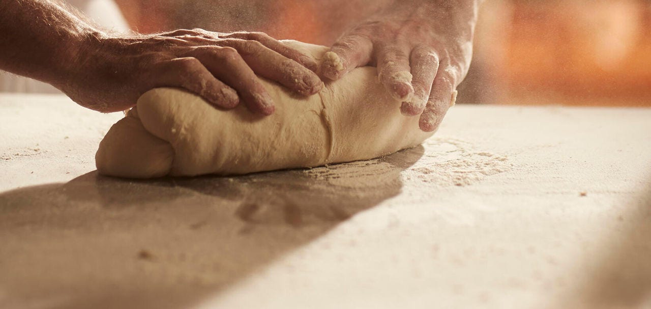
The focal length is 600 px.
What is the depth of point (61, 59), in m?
0.50
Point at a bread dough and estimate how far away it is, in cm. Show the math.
Position in the image: (257, 137)
Edges: (101, 145), (416, 116)
Span in the image = sqrt((416 - 101)^2 + (145 - 116)^2) = 316 px
True span: about 25.0 cm
Depth = focal length * true span / span in the image = 600 * 25.0 / 316 = 47.5 cm
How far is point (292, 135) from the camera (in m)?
0.48
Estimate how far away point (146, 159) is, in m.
0.45
